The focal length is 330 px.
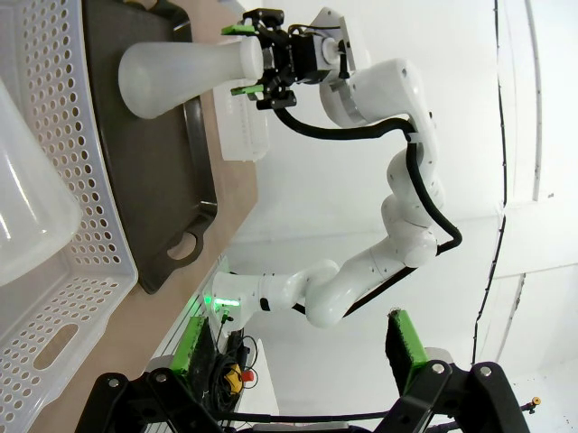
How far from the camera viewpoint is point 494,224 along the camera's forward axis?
1.554 metres

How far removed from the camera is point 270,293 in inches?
38.47

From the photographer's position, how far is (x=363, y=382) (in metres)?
2.068

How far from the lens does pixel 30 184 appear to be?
15.1cm

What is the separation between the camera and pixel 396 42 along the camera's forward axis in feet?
4.505

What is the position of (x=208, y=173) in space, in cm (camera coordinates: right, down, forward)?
(-14.7, -8.7, 58.3)

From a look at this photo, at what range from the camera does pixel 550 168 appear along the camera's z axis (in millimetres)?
1381

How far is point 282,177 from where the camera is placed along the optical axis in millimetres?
1755

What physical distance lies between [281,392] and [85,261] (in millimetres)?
2322

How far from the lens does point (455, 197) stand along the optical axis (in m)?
1.568

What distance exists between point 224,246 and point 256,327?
139.9 cm

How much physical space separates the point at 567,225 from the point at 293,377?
207.9 centimetres

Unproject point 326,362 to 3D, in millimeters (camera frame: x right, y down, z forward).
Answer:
(251, 940, 2033)

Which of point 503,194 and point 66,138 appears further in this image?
point 503,194

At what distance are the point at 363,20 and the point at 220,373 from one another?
163.6 centimetres

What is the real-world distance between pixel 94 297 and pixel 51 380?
0.297 ft

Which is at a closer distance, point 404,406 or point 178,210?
point 404,406

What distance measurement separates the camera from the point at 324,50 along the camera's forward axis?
0.412 meters

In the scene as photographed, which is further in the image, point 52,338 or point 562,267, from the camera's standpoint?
point 562,267

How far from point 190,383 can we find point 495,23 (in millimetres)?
1807

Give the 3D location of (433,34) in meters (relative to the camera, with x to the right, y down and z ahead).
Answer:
(0.702, -0.908, 1.306)

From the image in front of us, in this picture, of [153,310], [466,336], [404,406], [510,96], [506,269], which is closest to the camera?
[404,406]

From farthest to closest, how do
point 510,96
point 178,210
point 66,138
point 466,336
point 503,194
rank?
point 466,336, point 503,194, point 510,96, point 178,210, point 66,138
